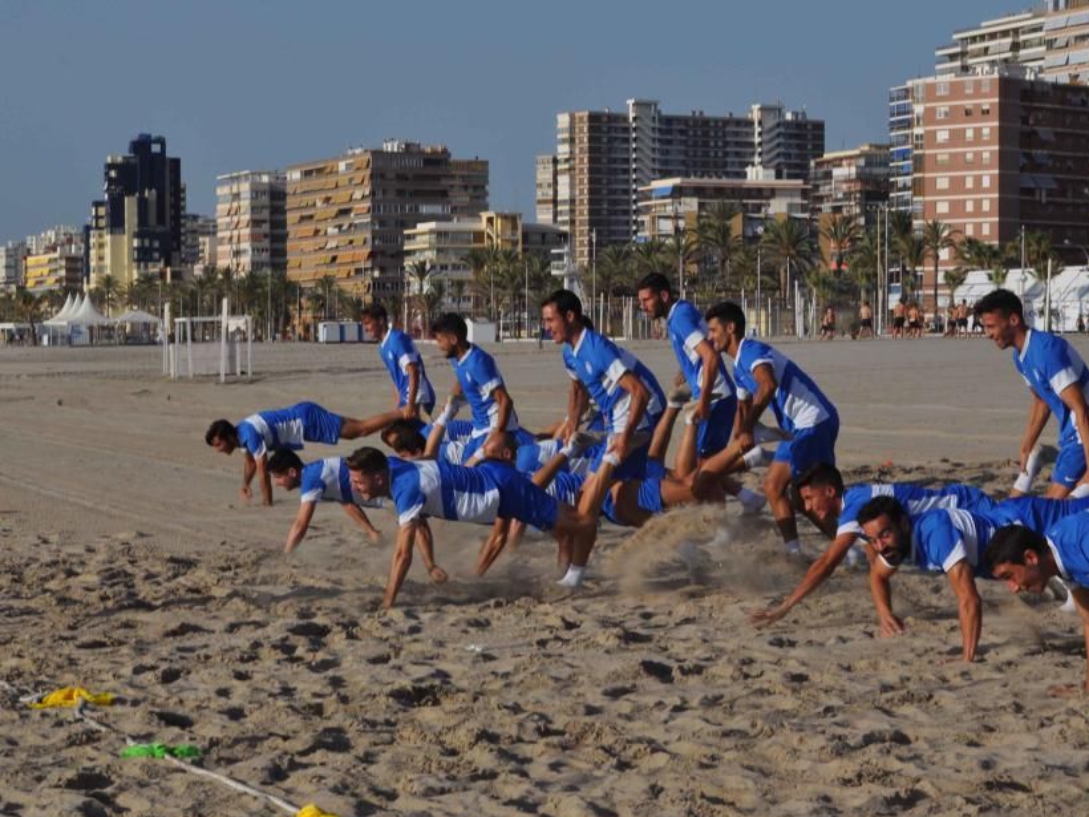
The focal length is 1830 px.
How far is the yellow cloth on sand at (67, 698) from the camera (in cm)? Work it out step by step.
Edges: (30, 702), (116, 698)
True size ≈ 36.9 cm
Apparent size = √((116 - 30)² + (702 - 698)²) = 86 px
Distance from the camera = focal length × true size / apparent size = 1830 × 36.9 / 86 = 785.2 cm
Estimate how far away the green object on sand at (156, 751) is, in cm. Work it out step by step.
Edges: (121, 750), (201, 751)
True size ≈ 30.2 cm
Apparent size = √((201 - 121)² + (751 - 750)²) = 80 px
Distance from the camera = focal length × true size / apparent size = 1830 × 30.2 / 80 = 690.8 cm
